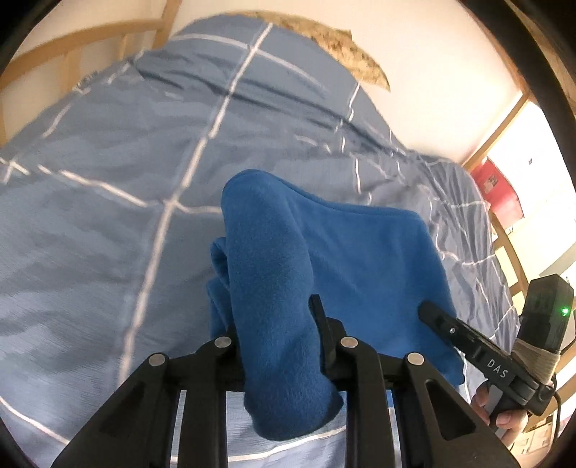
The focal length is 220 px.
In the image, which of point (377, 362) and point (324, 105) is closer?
point (377, 362)

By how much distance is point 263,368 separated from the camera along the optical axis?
69 millimetres

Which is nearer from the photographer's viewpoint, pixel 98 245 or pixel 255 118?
pixel 98 245

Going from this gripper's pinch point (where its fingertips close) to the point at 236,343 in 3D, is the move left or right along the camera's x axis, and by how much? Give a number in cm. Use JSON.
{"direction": "left", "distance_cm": 1.9}

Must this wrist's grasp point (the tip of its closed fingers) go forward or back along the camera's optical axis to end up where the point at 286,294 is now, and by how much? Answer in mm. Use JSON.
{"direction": "back", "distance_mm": 43}

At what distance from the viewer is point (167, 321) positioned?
0.184 meters

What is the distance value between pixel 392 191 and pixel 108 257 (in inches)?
22.82

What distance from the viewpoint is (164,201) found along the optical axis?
9.23 inches

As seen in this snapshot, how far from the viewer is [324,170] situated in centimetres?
40.6

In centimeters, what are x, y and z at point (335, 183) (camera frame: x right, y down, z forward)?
(9.4, -11.6, 39.8)

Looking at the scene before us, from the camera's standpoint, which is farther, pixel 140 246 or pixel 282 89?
pixel 282 89

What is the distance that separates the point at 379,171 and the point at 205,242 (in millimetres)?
521

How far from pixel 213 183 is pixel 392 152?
0.778m

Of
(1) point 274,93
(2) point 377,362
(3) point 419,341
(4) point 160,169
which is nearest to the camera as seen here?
(2) point 377,362

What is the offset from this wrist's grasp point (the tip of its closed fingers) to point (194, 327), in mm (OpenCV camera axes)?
(-88, 46, 62)

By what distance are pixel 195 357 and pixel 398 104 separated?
47.41 inches

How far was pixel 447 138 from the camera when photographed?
93.0cm

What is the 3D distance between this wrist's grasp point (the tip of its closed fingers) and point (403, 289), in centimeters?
12.0

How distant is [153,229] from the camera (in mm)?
216

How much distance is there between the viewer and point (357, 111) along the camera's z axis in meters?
0.585

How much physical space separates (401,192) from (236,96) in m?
0.482

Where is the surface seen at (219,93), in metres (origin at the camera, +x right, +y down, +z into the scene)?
(-0.154, -0.352, 0.411)

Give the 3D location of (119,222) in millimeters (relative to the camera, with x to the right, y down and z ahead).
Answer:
(-186, -26, 197)

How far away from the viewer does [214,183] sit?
10.97 inches

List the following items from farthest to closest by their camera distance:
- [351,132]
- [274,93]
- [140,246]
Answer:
[351,132]
[274,93]
[140,246]

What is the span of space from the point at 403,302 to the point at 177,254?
23.2cm

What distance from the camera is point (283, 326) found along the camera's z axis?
0.253ft
